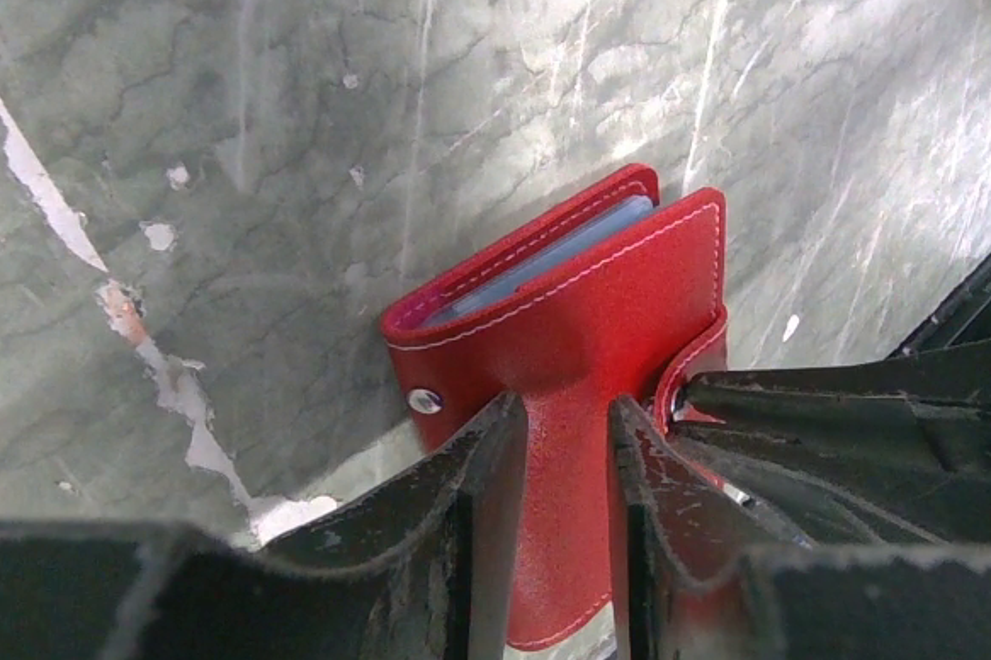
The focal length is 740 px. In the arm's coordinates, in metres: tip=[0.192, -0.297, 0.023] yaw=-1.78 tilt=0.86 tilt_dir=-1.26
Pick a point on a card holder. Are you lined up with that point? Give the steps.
Card holder: at (607, 329)
Spot straight below the gripper: (548, 394)
Offset right in the picture: about 0.015 m
Offset up in the picture: about 0.009 m
Picture right, in the arm's axes = (cos(yaw), sin(yaw)) = (cos(-1.78), sin(-1.78)) = (-0.208, -0.978)
Picture up, in the arm's axes = (-sin(yaw), cos(yaw)) = (0.978, -0.208)
Move = offset right * picture right + offset up * picture up = 0.015 * (-0.208, -0.978) + 0.009 * (0.978, -0.208) = (0.006, -0.017) m
New position = tip + move = (0.192, -0.297) + (0.006, -0.017) = (0.198, -0.314) m
Distance to move = sqrt(0.006^2 + (-0.017)^2) = 0.018 m
Lined up (within 0.02 m)? 0.018 < 0.02, so yes
